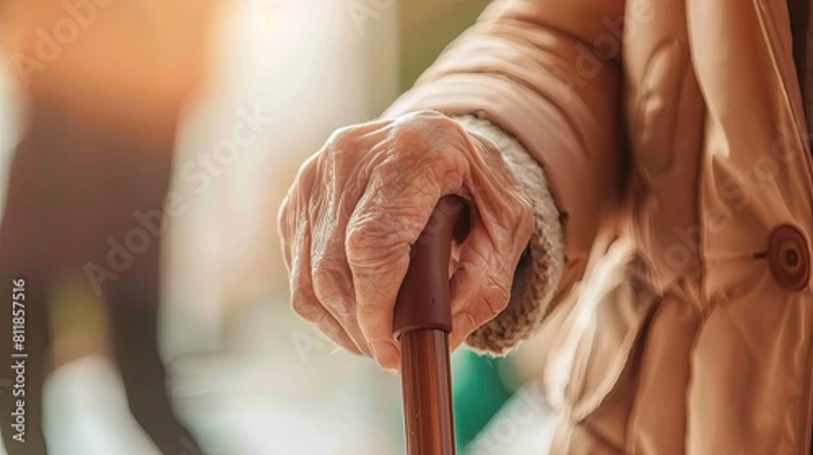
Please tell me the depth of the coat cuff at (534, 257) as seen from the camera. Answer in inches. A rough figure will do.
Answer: 33 in
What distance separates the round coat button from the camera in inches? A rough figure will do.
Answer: 32 in
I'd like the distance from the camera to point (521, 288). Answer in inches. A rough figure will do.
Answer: 33 in
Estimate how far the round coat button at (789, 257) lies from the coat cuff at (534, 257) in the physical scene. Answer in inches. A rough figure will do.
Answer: 4 in
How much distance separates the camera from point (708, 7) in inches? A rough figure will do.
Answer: 33 in
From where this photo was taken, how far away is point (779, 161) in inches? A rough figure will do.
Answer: 32 in
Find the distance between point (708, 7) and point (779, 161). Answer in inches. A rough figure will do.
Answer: 3 in
